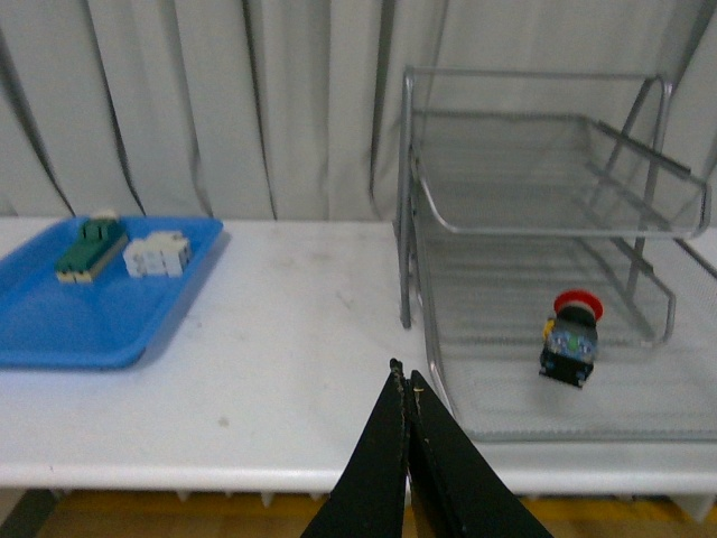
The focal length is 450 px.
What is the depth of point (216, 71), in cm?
59.1
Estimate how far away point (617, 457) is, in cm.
37.0
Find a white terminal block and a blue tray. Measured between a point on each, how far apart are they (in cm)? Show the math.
White terminal block: pixel (163, 252), depth ~ 58.2 cm
Blue tray: pixel (43, 311), depth ~ 53.7 cm
Offset in the image plane ~ 14.7 cm
Depth offset = 58.2 - 53.7 = 4.5 cm
Total distance = sqrt(offset in the image plane**2 + depth offset**2) = sqrt(14.7**2 + 4.5**2) = 15.4 cm
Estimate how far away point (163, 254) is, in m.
0.58
